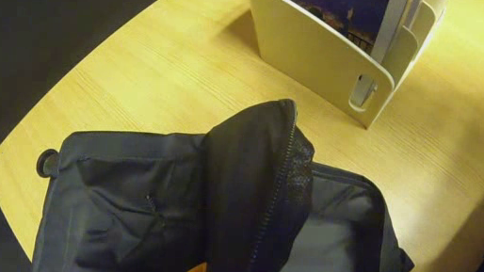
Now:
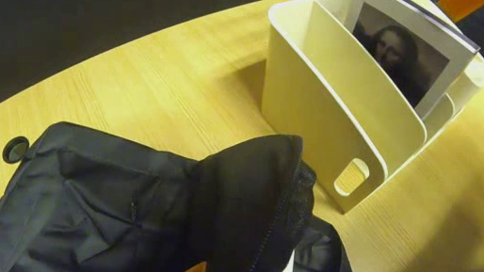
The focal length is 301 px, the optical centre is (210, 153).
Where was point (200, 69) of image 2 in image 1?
[191, 35]
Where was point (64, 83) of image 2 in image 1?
[69, 87]
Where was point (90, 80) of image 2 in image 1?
[93, 76]
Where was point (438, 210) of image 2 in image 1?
[453, 108]
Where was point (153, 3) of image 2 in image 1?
out of view
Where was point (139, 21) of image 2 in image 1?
[118, 9]
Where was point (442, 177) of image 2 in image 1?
[445, 79]
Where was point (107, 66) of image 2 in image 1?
[104, 59]
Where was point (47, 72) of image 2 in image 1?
[49, 82]
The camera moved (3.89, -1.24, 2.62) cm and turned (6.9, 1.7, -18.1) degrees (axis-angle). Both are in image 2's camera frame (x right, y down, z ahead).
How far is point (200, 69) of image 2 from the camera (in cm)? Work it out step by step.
Same point in image 1: (191, 35)
Lens distortion: too large to triangulate
Depth ≈ 52.3 cm
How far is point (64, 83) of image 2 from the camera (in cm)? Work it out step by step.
Same point in image 1: (69, 87)
Lens distortion: too large to triangulate
Depth ≈ 52.2 cm
